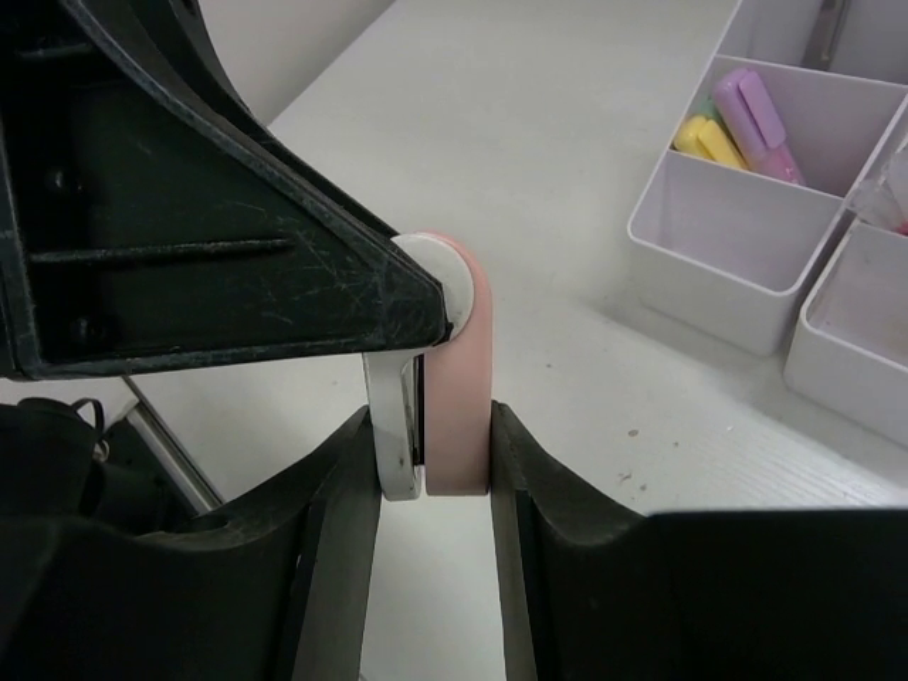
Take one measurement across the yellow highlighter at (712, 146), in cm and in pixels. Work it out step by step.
Real size ≈ 1.7 cm
Endpoints: (708, 159), (719, 127)
Apparent size = √((719 − 708)² + (159 − 127)²) = 34 px
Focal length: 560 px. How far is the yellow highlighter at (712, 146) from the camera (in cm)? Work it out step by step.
Distance from the camera = focal length × real size / apparent size = 560 × 1.7 / 34 = 28.0 cm
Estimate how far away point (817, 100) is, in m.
0.280
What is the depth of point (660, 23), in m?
0.495
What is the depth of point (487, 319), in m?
0.124
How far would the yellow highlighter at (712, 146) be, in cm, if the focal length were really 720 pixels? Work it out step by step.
Distance from the camera = focal length × real size / apparent size = 720 × 1.7 / 34 = 36.0 cm
